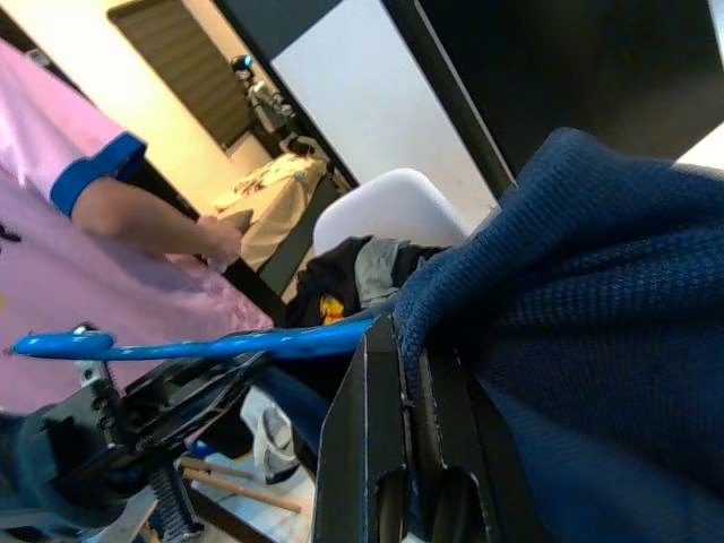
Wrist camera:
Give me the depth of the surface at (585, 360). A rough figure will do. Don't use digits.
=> Ninety-two millimetres.
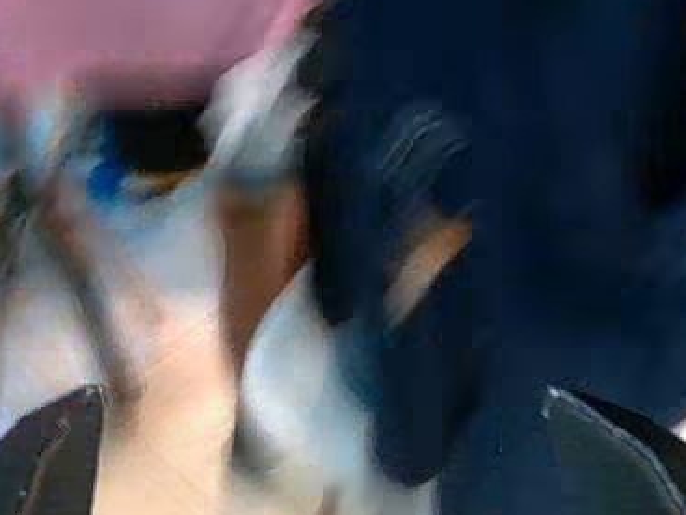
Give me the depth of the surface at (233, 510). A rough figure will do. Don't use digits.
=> Nine hundred ninety-two millimetres.
